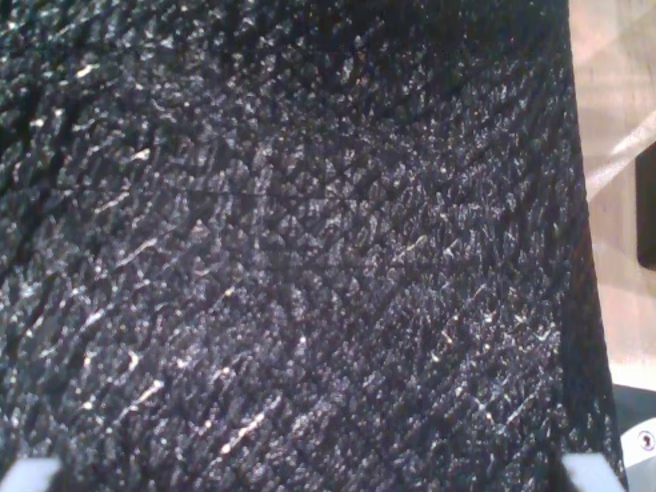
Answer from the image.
The distance from the camera to the point at [314, 28] is 30 cm.
The 3D distance between the point at [343, 152] and the point at [439, 254] comes to 5 cm.
The z-distance from the camera to the point at [343, 152] is 28 cm.
Of the pair the point at [222, 411] and the point at [439, 254], the one farther out is the point at [439, 254].
The depth at the point at [212, 186] is 26 cm.
The point at [256, 484] appears at a camera distance of 22 cm.
